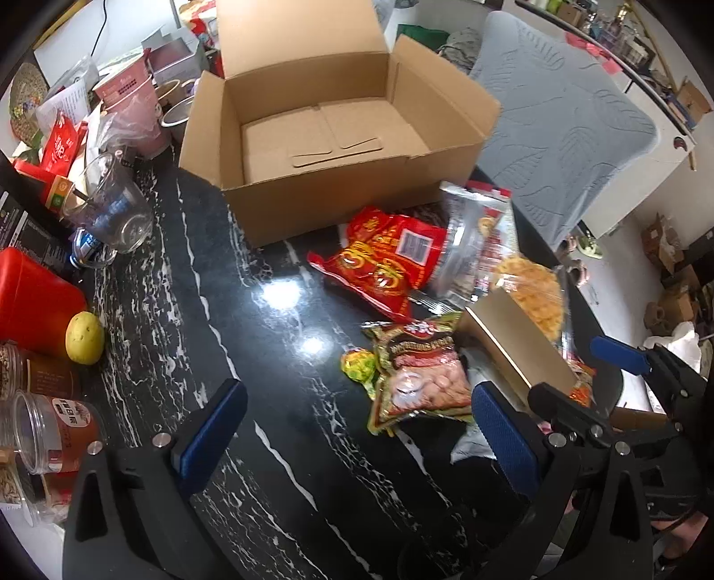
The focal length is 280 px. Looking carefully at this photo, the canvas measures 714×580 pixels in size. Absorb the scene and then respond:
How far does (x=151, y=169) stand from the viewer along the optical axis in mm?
296

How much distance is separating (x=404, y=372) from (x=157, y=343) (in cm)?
23.2

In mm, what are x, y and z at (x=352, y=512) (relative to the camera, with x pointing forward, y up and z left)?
(178, -174, 3)

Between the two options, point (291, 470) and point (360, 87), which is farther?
point (360, 87)

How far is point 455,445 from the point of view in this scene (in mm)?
182

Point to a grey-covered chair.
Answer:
(562,129)

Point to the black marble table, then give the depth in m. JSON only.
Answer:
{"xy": [250, 357], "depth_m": 0.218}

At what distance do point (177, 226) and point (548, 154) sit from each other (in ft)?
2.17

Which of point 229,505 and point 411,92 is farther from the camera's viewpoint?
point 411,92

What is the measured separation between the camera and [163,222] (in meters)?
0.26

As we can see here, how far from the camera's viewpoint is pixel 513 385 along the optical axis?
15.8 centimetres

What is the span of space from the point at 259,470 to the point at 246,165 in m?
0.32

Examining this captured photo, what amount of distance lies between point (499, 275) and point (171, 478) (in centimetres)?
26.0

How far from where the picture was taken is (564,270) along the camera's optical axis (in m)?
0.24

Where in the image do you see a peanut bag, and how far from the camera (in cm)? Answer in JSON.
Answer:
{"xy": [415, 375], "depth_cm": 17.1}

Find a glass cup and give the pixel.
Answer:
(112, 213)

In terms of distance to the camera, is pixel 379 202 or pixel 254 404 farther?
pixel 379 202

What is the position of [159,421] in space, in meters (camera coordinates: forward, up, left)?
(0.193, -0.114, 0.186)

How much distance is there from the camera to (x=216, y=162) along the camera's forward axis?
173 mm

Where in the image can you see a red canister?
(31,298)

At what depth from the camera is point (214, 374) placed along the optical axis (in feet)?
0.69

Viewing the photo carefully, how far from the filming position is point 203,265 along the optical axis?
0.24 m

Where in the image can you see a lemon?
(85, 337)
